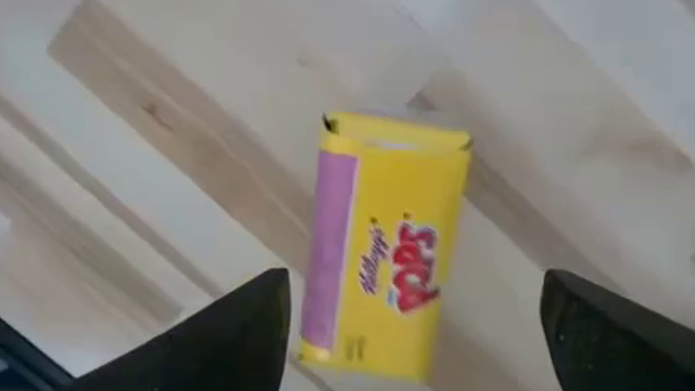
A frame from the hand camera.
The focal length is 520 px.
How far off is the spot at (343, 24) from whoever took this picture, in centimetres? 24.6 centimetres
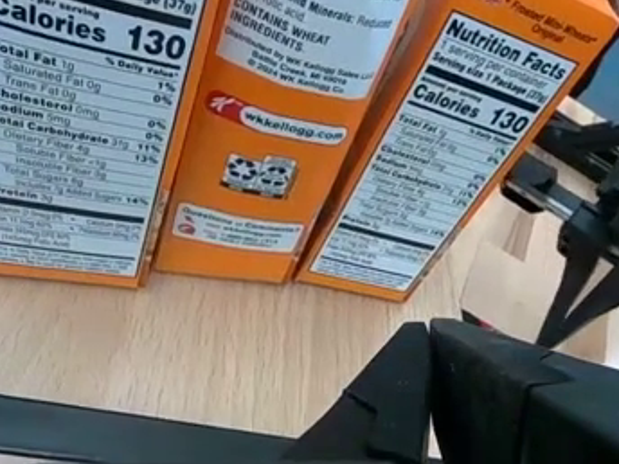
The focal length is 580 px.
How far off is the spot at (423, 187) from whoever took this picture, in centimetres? 16.9 centimetres
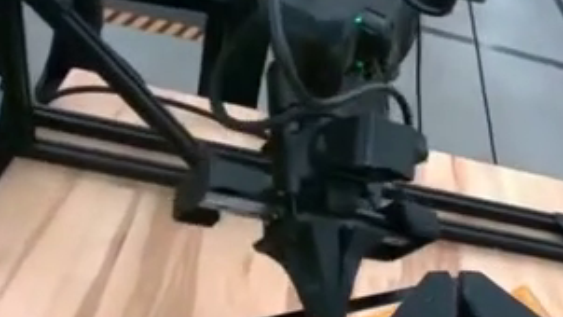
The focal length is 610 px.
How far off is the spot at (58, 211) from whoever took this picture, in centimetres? 69.2 centimetres
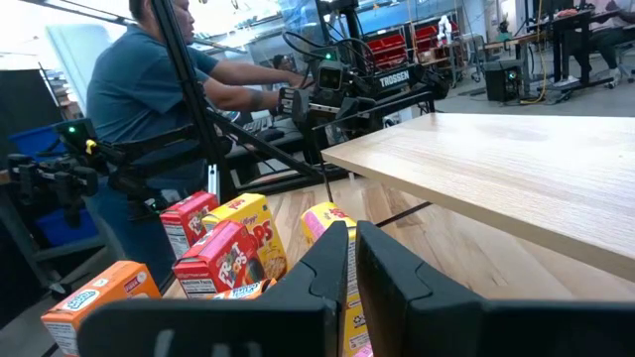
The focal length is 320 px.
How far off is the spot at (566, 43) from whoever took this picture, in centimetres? 339.3 centimetres
